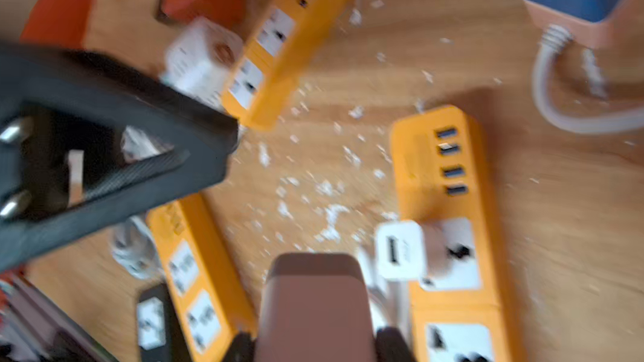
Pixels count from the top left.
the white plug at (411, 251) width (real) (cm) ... 3.8
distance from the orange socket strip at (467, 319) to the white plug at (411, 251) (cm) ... 4.2
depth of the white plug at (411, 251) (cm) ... 21.6
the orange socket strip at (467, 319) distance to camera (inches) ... 8.2
